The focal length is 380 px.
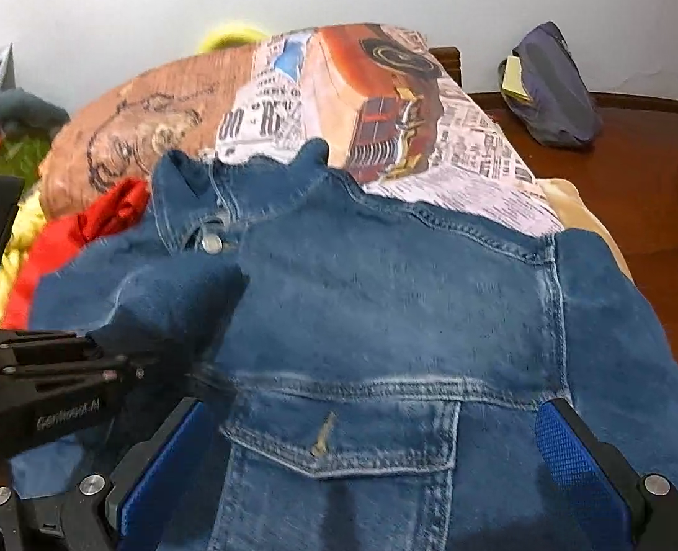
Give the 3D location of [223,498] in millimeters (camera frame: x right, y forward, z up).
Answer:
(-65, 175, -118)

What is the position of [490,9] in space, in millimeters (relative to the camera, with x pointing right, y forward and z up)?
(532, 1088, 1000)

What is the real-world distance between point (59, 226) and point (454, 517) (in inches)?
24.25

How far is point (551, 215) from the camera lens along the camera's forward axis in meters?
0.287

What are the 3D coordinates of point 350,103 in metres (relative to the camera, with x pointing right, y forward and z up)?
(0.012, 0.506, 0.244)

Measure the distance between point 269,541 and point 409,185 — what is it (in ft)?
0.979

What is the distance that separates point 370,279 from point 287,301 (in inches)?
2.34

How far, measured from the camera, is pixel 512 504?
142 mm

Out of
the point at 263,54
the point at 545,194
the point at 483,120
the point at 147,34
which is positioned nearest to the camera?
the point at 545,194

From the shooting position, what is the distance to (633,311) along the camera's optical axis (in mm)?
191

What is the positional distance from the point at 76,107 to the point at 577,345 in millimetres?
1900

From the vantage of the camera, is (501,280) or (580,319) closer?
(580,319)

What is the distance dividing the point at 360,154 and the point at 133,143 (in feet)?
1.332

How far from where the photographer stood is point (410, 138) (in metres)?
0.443

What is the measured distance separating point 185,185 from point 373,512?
31.2 cm

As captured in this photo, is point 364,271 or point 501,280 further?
point 364,271

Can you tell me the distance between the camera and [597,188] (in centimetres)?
100.9

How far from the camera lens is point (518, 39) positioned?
45.84 inches

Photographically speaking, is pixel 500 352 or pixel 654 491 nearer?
pixel 654 491

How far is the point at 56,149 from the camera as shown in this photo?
1.785ft

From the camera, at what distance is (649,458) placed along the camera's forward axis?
135mm

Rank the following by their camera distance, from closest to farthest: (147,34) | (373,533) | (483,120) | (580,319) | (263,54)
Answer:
1. (373,533)
2. (580,319)
3. (483,120)
4. (263,54)
5. (147,34)

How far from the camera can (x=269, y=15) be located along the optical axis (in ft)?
3.717
